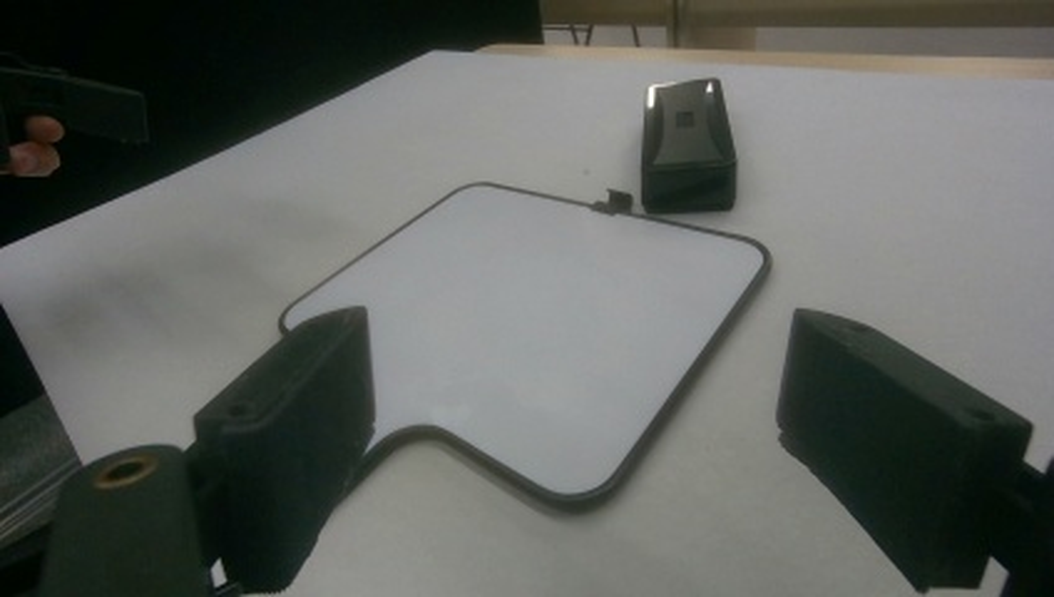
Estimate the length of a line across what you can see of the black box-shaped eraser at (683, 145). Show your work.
Physical size ≈ 4.8 cm
Endpoints: (642, 145), (732, 145)
Apparent size = 732 - 642 = 90 px
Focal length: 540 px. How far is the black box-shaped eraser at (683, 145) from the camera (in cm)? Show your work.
Distance from the camera = focal length × physical size / apparent size = 540 × 4.8 / 90 = 28.8 cm
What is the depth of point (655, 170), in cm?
28.9
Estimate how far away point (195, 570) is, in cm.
4.5
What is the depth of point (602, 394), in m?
0.206
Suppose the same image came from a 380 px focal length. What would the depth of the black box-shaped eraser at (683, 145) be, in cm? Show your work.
Distance from the camera = focal length × physical size / apparent size = 380 × 4.8 / 90 = 20.3 cm
